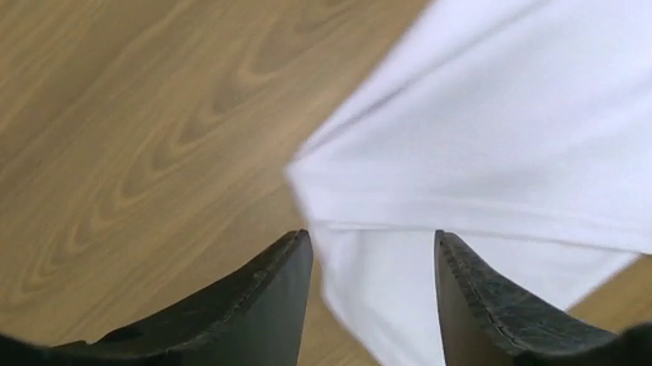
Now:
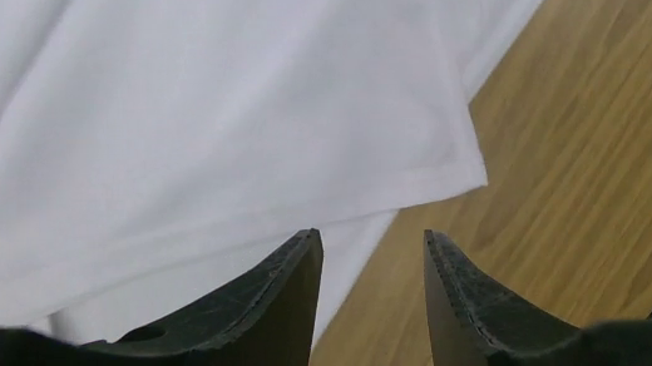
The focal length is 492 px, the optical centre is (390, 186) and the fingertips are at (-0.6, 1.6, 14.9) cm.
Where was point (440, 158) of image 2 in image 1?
out of view
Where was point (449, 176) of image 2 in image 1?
out of view
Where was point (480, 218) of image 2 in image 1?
out of view
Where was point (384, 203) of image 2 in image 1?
[634, 245]
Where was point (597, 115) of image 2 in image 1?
out of view
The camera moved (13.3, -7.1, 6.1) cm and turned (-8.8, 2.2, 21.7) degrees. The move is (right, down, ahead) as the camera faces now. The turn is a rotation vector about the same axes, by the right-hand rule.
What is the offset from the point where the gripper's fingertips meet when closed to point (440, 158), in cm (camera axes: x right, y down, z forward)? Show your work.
In image 1: out of view, so can't triangulate
Depth by eye ≈ 23.1 cm
Right of the camera = (x - centre x) * depth / focal length = (440 - 390) * 23.1 / 492 = 2.3 cm
Down from the camera = (y - centre y) * depth / focal length = (158 - 186) * 23.1 / 492 = -1.3 cm
From the fingertips = (right, down, depth) - fingertips = (2.3, -1.3, 23.1) - (-0.6, 1.6, 14.9) = (2.9, -2.9, 8.2) cm
Is that point where the fingertips would close? no
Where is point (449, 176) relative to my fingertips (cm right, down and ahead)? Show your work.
In image 1: out of view, so can't triangulate
Depth by eye ≈ 23.4 cm
Right of the camera = (x - centre x) * depth / focal length = (449 - 390) * 23.4 / 492 = 2.8 cm
Down from the camera = (y - centre y) * depth / focal length = (176 - 186) * 23.4 / 492 = -0.5 cm
From the fingertips = (right, down, depth) - fingertips = (2.8, -0.5, 23.4) - (-0.6, 1.6, 14.9) = (3.4, -2.1, 8.5) cm
Is that point where the fingertips would close? no
